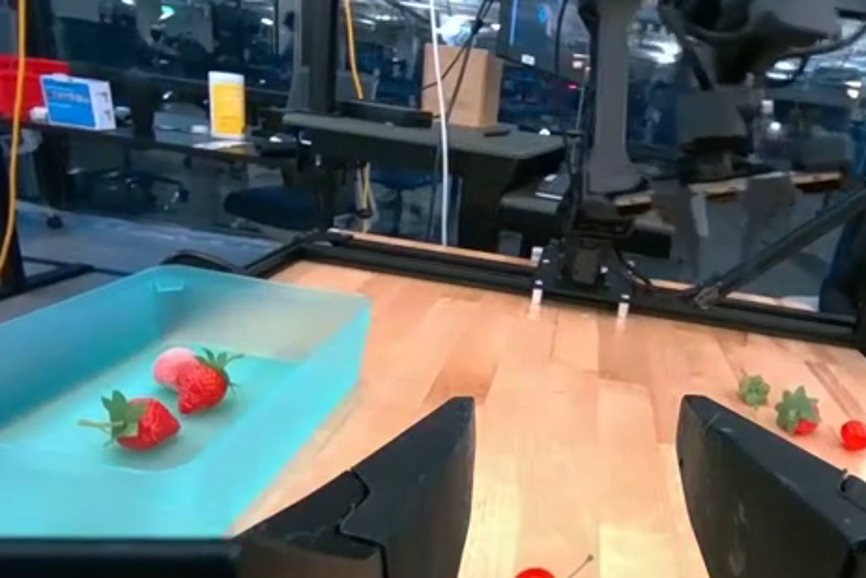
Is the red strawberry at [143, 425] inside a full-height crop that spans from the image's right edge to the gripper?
No.
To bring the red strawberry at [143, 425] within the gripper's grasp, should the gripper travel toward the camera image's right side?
No.
